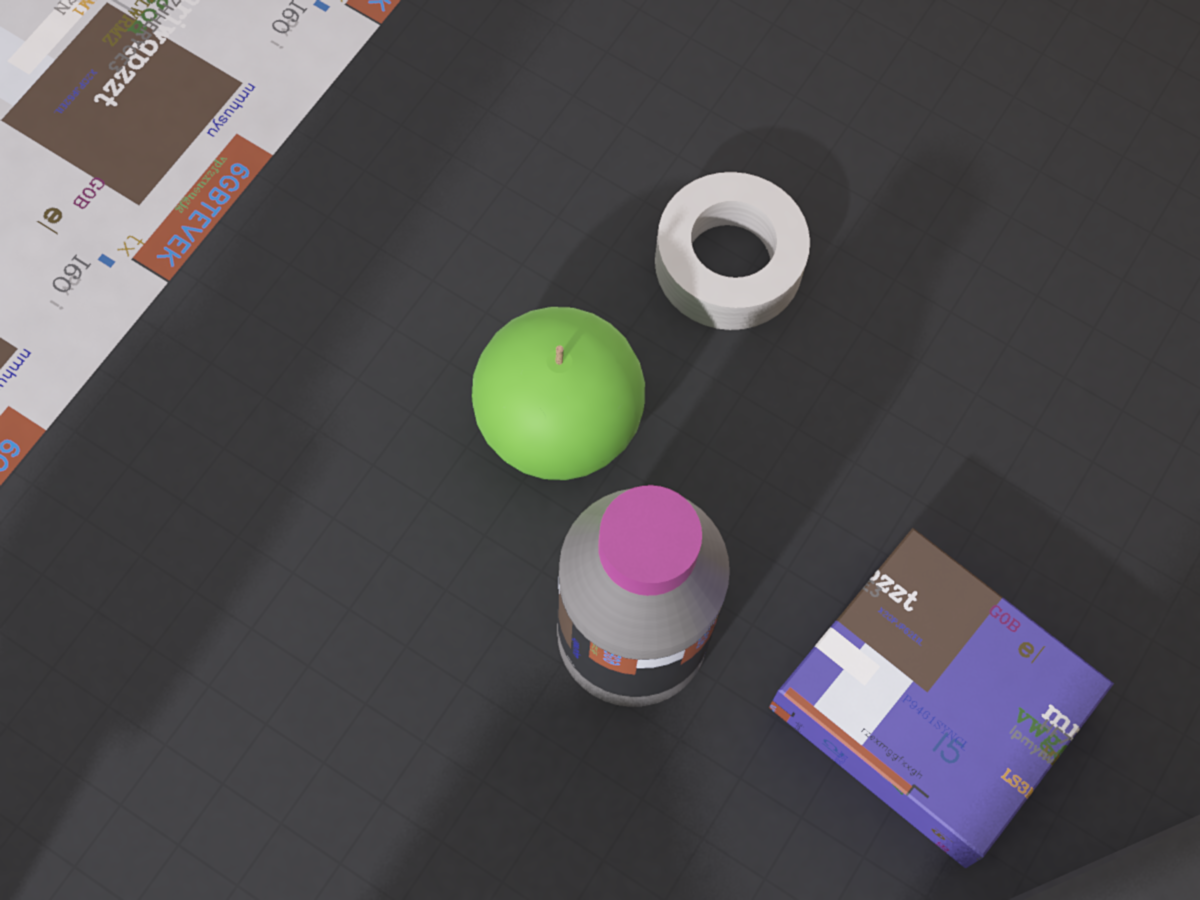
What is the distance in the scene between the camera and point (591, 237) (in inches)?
26.60

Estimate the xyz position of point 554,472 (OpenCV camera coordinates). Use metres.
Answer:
(-0.016, 0.008, 0.610)

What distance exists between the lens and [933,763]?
0.58 m

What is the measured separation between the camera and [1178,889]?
0.58 metres

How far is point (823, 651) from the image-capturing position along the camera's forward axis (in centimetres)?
59.3

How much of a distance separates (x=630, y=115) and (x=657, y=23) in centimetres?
4.4

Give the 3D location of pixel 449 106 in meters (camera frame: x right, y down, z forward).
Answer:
(-0.059, -0.134, 0.694)

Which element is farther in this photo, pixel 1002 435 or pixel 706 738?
pixel 1002 435

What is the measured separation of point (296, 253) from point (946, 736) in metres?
0.30

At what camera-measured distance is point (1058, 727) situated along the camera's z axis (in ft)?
1.92

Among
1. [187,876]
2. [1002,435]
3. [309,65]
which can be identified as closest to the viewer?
[187,876]

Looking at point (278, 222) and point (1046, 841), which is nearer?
point (1046, 841)

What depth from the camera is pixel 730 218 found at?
0.67m

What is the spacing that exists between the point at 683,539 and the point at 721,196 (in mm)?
190

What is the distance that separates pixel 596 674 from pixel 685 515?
87mm

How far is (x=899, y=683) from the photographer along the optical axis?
0.59 metres

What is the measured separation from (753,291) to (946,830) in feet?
0.67

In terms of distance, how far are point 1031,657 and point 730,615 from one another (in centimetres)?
10.4

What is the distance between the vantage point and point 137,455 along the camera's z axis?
639mm

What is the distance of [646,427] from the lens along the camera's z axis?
64.8cm

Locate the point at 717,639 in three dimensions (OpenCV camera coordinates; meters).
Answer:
(0.041, 0.066, 0.621)

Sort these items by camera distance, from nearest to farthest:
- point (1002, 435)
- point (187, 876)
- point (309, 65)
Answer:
point (187, 876), point (1002, 435), point (309, 65)
